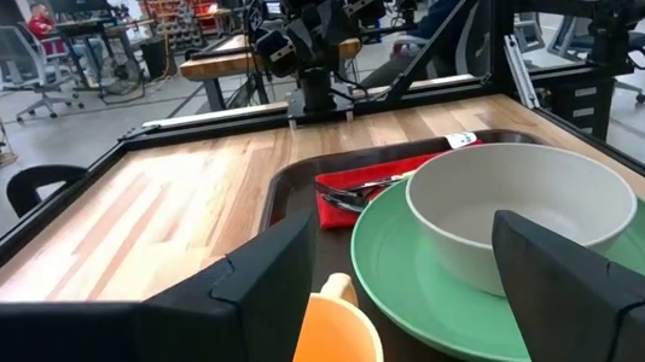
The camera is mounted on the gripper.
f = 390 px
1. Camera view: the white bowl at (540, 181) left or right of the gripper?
Right.
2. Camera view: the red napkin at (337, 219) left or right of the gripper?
Left.
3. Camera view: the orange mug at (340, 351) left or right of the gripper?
Left.
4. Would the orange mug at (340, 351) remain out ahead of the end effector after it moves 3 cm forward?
Yes.
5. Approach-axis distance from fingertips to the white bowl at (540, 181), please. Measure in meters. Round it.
0.25 m.
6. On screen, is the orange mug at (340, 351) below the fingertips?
Yes.
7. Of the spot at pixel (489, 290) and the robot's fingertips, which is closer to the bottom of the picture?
The spot at pixel (489, 290).
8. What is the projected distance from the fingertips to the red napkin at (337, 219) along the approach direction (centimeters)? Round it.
27 cm.
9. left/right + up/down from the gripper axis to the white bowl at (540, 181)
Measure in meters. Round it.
Right by 0.15 m / down by 0.09 m.
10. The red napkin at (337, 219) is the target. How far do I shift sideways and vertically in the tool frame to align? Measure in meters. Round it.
Left by 0.05 m / down by 0.14 m.
